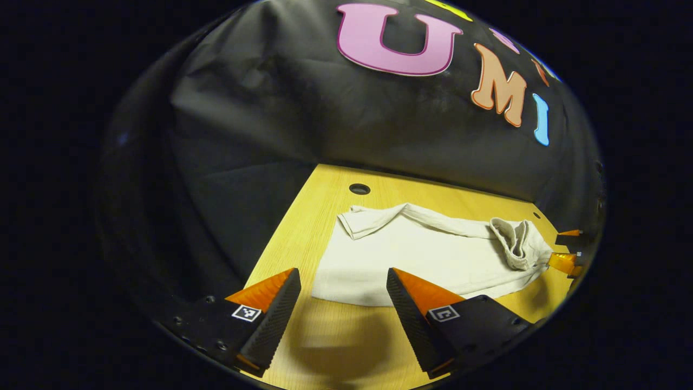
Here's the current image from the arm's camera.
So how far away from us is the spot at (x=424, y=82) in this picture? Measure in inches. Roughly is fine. Its depth is about 12 in.
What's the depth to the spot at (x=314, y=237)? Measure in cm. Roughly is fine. 28 cm from the camera.
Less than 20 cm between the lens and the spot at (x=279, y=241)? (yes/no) No
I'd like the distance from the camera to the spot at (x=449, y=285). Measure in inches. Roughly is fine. 8 in.
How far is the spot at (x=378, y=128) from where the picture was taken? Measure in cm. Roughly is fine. Looks like 41 cm.
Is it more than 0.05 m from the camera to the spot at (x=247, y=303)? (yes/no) Yes
